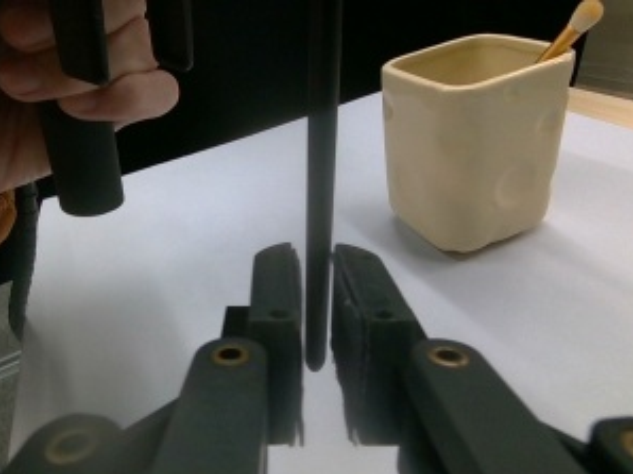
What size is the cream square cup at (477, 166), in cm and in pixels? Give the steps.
True span ≈ 13.6 cm
Endpoints: (477, 35), (477, 247)
Span in the image = 247 − 35 = 212 px
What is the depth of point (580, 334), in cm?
22.8
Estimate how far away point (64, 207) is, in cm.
17.2
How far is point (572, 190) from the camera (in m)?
0.325
